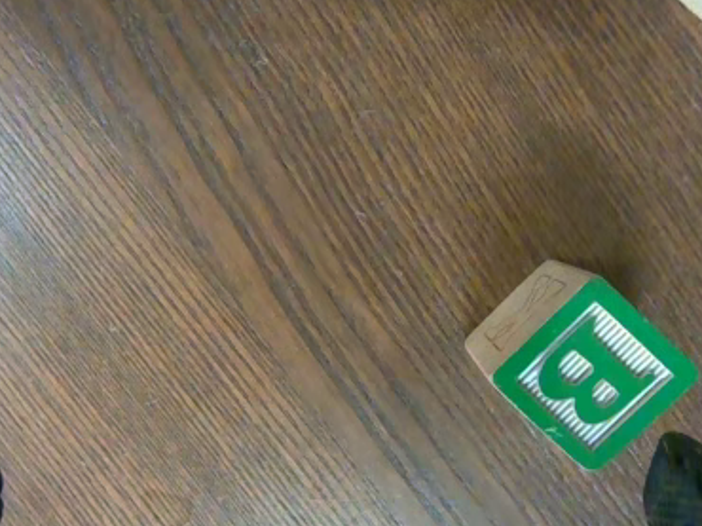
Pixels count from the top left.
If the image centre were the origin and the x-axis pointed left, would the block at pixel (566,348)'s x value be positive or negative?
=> negative
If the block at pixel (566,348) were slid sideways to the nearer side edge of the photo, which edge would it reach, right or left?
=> right
